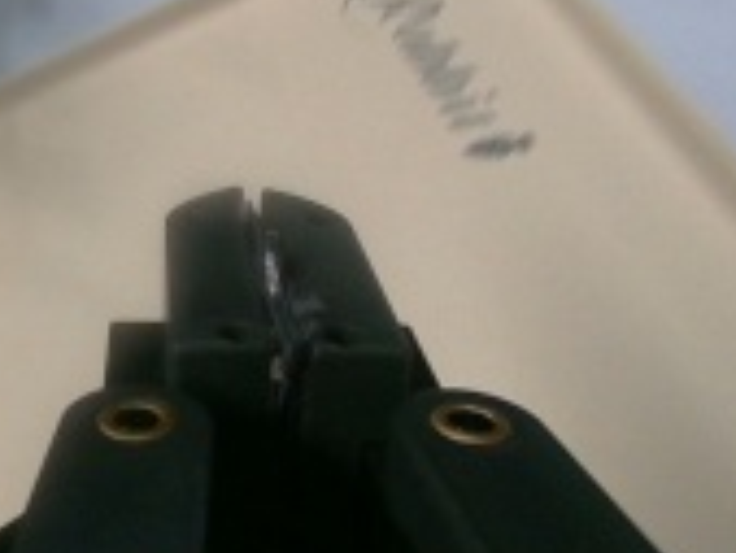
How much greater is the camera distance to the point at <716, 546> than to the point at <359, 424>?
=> 0.163 metres.
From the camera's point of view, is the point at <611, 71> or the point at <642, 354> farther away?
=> The point at <611, 71>.
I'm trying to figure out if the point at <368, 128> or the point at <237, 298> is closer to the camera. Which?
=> The point at <237, 298>.
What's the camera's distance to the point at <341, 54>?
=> 0.350 metres.
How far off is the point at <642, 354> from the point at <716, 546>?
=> 0.051 metres.
